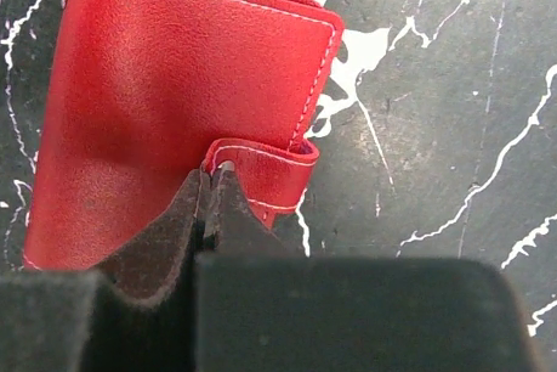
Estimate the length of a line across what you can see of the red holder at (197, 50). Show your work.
Physical size ≈ 8.0 cm
Opposite edges: (47, 99), (316, 151)
Apparent size = √((316 - 47)² + (151 - 99)²) = 274 px
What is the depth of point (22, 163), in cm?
18.3
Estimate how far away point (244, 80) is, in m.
0.145
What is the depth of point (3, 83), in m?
0.173
